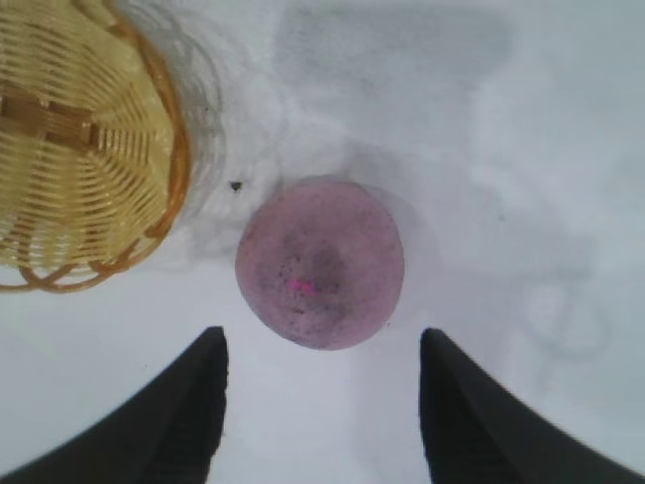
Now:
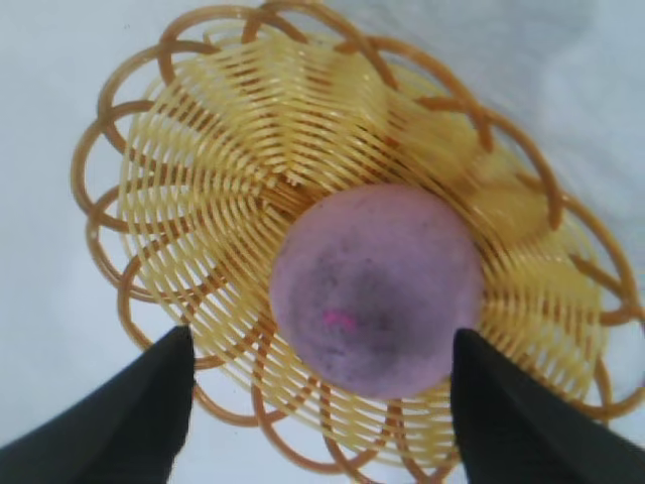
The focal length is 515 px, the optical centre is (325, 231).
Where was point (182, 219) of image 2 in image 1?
out of view
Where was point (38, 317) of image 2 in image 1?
out of view
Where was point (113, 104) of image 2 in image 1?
out of view
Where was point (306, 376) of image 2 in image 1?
[5, 231]
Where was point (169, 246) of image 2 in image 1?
out of view
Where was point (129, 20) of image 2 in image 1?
out of view
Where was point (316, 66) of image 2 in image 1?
out of view
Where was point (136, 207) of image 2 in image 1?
out of view
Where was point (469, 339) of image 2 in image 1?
on the gripper
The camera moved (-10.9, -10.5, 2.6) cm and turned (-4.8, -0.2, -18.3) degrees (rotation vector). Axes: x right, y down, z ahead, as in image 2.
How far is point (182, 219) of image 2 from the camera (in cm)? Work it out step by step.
Match in image 1: out of view, so can't triangulate
Depth by eye ≈ 17.4 cm
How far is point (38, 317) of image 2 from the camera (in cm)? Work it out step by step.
Match in image 1: out of view, so can't triangulate
Depth by eye ≈ 22.6 cm
